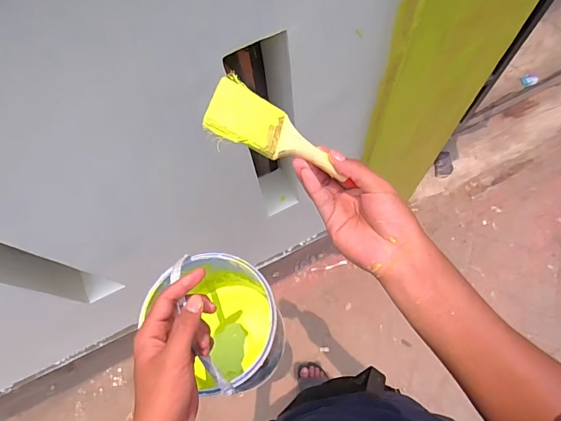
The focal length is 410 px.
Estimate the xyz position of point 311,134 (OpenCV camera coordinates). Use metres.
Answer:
(0.068, -0.169, 0.898)

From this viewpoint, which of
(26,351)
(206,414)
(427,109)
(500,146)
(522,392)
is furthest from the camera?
(26,351)

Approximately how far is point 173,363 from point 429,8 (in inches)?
20.45

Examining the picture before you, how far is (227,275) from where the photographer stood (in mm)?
658

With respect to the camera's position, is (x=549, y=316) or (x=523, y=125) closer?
(x=549, y=316)

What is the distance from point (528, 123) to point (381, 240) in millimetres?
1554

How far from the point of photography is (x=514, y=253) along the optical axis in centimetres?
142.7

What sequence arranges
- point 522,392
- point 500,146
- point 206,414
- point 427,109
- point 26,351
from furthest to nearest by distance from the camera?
point 26,351, point 500,146, point 206,414, point 427,109, point 522,392

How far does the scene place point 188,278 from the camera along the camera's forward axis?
41.3 cm

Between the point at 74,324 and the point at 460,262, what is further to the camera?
the point at 74,324

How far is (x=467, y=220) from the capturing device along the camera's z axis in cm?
149.0

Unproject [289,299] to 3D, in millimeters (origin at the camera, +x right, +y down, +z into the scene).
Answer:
(32, 332, 1517)

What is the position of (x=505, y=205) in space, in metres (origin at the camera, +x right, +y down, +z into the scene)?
(0.865, -0.019, 1.562)

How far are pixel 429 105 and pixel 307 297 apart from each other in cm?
91.4

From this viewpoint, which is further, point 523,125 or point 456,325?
point 523,125

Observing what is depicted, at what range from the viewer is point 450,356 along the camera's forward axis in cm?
38.0

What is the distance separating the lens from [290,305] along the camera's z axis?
1.482 metres

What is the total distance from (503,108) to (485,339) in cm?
151.0

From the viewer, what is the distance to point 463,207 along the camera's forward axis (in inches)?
58.97

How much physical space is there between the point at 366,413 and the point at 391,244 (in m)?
0.184

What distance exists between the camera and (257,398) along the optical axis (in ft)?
4.704

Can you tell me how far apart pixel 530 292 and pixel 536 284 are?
3.7cm

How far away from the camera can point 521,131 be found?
1596mm
